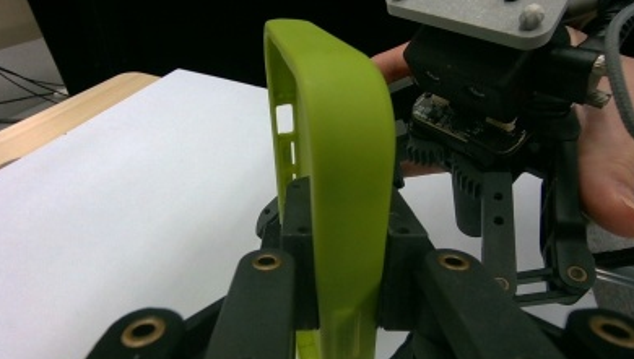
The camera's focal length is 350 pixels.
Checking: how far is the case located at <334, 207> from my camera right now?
~6.4 centimetres
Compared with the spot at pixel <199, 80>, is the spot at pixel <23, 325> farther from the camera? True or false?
false
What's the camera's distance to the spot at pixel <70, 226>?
~27.3 centimetres
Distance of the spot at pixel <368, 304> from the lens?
~7.8 centimetres
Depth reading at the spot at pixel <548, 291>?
~11.9 centimetres
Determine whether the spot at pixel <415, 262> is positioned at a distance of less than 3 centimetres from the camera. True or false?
false
